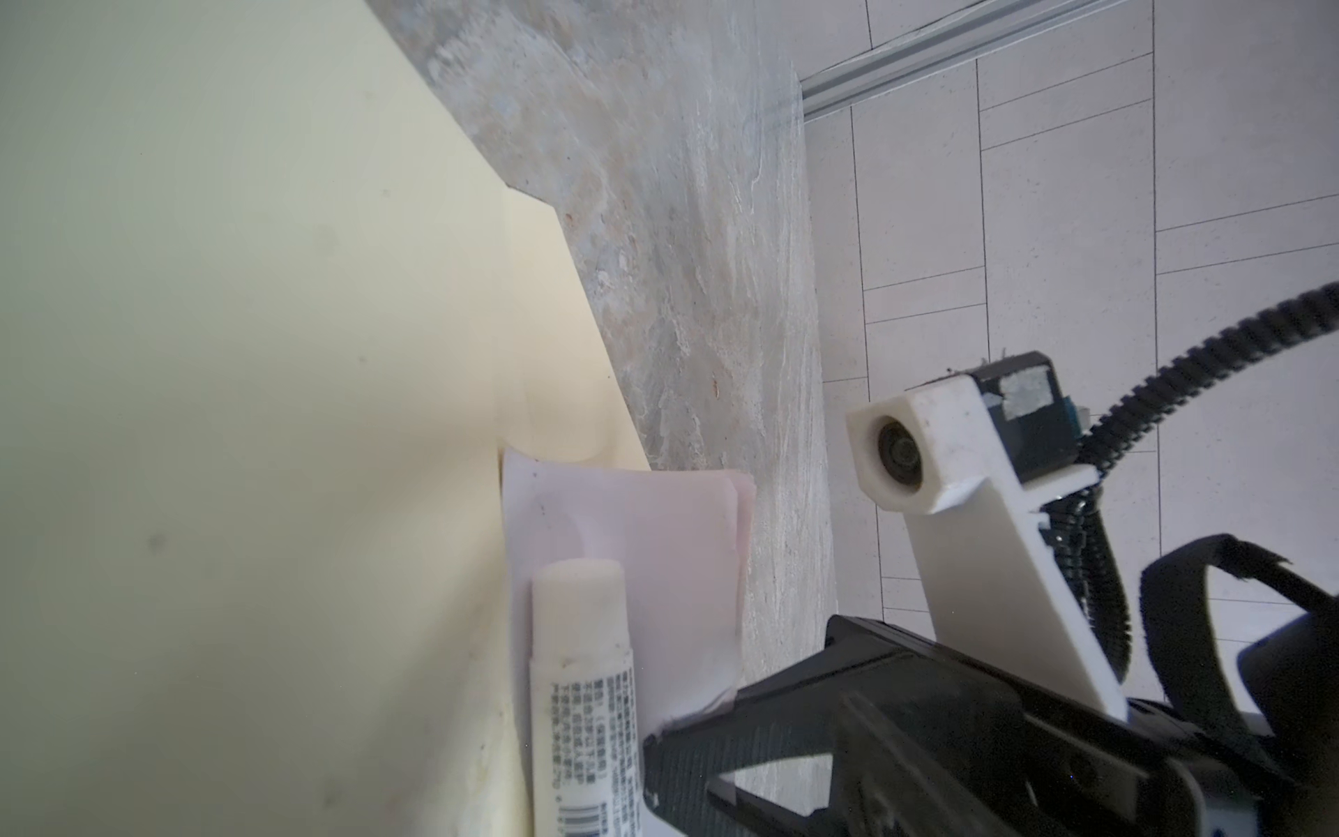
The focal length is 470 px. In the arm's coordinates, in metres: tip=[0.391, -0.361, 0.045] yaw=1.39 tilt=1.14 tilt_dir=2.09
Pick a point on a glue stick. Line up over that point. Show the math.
Glue stick: pixel (579, 689)
Going straight down, the gripper lands at: (560, 699)
Offset right in the image ≈ 0.003 m
Offset up in the image ≈ 0.002 m
Image right, in the arm's axes = (cos(yaw), sin(yaw)) = (cos(1.39), sin(1.39)) = (0.180, 0.984)
Image up, in the arm's axes = (-sin(yaw), cos(yaw)) = (-0.984, 0.180)
Move = offset right · image right + offset up · image up = 0.003 · (0.180, 0.984) + 0.002 · (-0.984, 0.180) = (-0.001, 0.003) m
Target = tip + move = (0.391, -0.361) + (-0.001, 0.003) = (0.390, -0.358) m
Distance to move = √((-0.001)² + 0.003²) = 0.003 m
Lined up before the move (within 0.02 m)? 0.003 < 0.02, so yes
